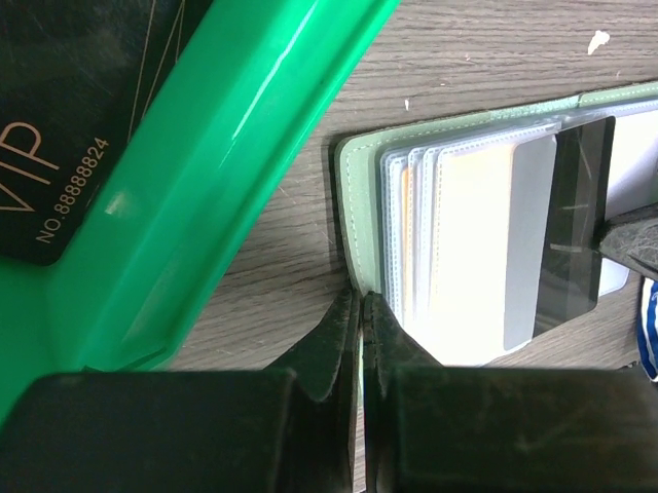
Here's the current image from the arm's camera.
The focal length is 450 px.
- lens-to-pixel (568, 123) distance: 15.5 centimetres
- pixel (549, 248) camera depth: 17.4 centimetres
- distance from camera to pixel (36, 260): 9.5 centimetres
- straight-line distance pixel (568, 123) to pixel (36, 260): 16.6 centimetres
- distance pixel (484, 149) to pixel (170, 106): 10.0 centimetres
